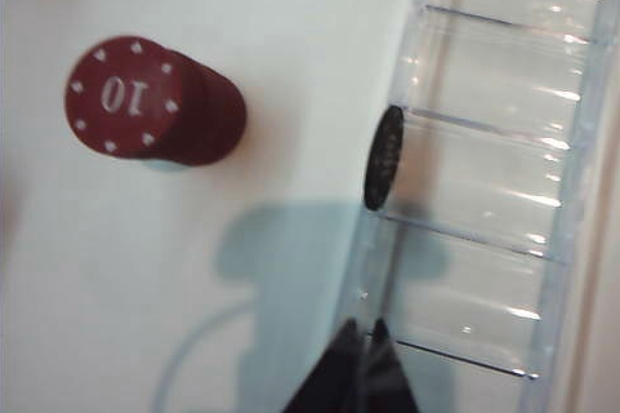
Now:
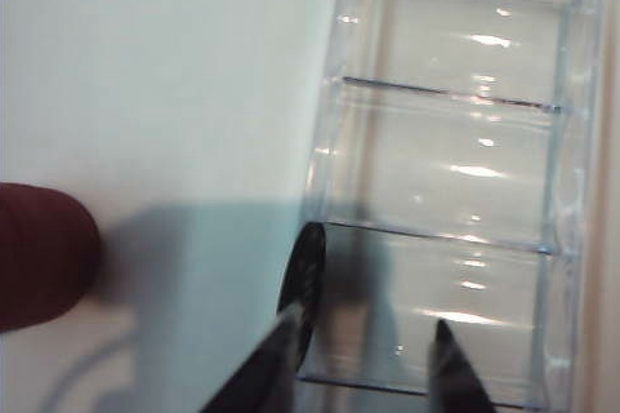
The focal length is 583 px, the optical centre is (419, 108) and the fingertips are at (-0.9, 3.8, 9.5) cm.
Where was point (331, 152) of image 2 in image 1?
[413, 61]
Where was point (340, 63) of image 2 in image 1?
out of view
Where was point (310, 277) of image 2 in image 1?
[391, 143]
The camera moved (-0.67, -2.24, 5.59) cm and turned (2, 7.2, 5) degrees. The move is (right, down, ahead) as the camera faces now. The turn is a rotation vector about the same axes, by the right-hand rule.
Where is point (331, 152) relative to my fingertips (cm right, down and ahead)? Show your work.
Same point in image 1: (413, 61)
Lens distortion: small
With the camera's turn undone = (413, 61) rotated by (-2, -7.2, -5) degrees = (336, 85)
Shift in y = 85 − 152 = -67 px
Pixels from centre = 85 − 108 = -23 px
Depth = (focal length × move down − pixels from centre × move ahead) / shift = (583 × (-2.24) − (-23) × 5.59) / (-67) = (-1305.92 − (-128.57)) / (-67) = -1177.35 / (-67) = 17.6 cm
Right of the camera = (x − centre x) × depth / focal length = (331 − 419) × 17.6 / 583 = -2.7 cm
Down from the camera = (y − centre y) × depth / focal length = (152 − 108) × 17.6 / 583 = 1.3 cm
From the fingertips = (right, down, depth) − fingertips = (-2.7, 1.3, 17.6) − (-0.9, 3.8, 9.5) = (-1.8, -2.5, 8.1) cm
Between the fingers? no
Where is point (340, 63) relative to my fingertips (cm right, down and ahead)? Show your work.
Same point in image 1: out of view, so can't triangulate
Estimated depth ≈ 18.5 cm
Right of the camera = (x − centre x) × depth / focal length = (340 − 419) × 18.5 / 583 = -2.5 cm
Down from the camera = (y − centre y) × depth / focal length = (63 − 108) × 18.5 / 583 = -1.4 cm
From the fingertips = (right, down, depth) − fingertips = (-2.5, -1.4, 18.5) − (-0.9, 3.8, 9.5) = (-1.6, -5.2, 9.0) cm
Between the fingers? no
